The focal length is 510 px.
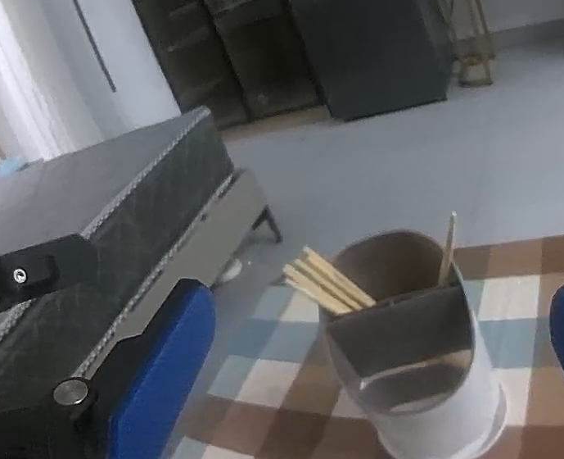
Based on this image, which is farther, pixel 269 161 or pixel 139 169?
pixel 269 161

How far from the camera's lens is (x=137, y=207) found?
1073mm

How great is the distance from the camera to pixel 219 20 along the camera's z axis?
2093 millimetres

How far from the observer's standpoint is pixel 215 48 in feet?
7.206

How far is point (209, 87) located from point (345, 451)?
213.7cm

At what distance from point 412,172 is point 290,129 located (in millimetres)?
859

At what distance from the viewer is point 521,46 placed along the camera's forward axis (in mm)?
1968

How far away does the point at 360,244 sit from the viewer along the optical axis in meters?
0.383

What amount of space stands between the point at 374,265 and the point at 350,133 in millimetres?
1614

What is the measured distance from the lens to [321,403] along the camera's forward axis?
0.502 meters

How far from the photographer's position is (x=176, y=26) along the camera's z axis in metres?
2.205

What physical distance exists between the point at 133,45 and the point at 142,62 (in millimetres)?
99

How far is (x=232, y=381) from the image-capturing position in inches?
22.93

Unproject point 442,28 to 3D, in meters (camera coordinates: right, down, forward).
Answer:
(0.655, -0.834, 1.905)

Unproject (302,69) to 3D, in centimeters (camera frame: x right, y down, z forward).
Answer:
(7.7, -68.2, 209.3)

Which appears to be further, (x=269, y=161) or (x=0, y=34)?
(x=0, y=34)

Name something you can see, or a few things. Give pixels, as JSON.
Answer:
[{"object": "round utensil holder", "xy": [420, 360]}]

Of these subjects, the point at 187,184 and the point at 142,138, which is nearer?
the point at 187,184
